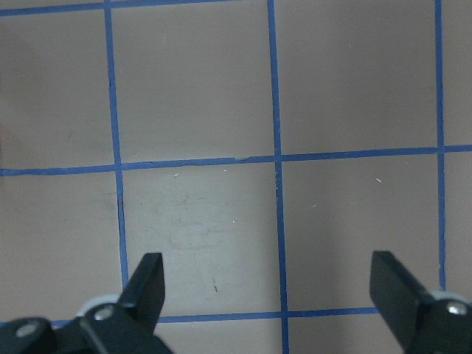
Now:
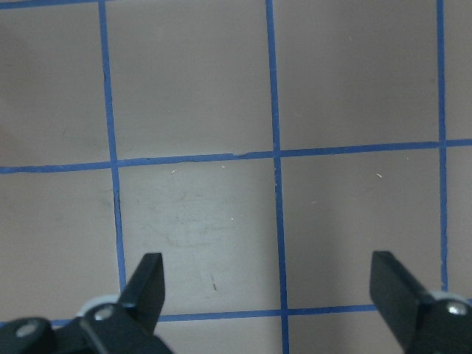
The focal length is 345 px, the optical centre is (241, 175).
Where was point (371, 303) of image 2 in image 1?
[371, 305]
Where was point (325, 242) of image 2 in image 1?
[325, 245]
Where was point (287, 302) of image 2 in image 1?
[288, 304]
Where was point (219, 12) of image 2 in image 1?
[222, 19]
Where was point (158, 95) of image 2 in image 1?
[161, 100]
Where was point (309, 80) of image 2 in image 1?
[310, 86]
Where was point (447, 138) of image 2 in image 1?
[445, 144]
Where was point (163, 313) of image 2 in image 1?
[164, 314]
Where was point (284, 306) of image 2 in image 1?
[284, 308]
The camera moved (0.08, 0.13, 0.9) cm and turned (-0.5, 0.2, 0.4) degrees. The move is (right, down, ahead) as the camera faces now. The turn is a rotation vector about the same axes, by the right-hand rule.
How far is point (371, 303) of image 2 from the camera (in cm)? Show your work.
In image 1: (371, 305)
Lens distortion: small
Corrected for the turn = (371, 305) rotated by (0.5, -0.2, -0.4) degrees = (370, 301)
Shift in y = 301 - 303 = -2 px, too small to triangulate
Estimated depth ≈ 51.1 cm
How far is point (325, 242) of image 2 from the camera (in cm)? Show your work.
In image 1: (325, 245)
Lens distortion: small
Corrected for the turn = (325, 245) rotated by (0.5, -0.2, -0.4) degrees = (324, 241)
Shift in x = 324 - 325 = -1 px, too small to triangulate
Estimated depth ≈ 50.7 cm
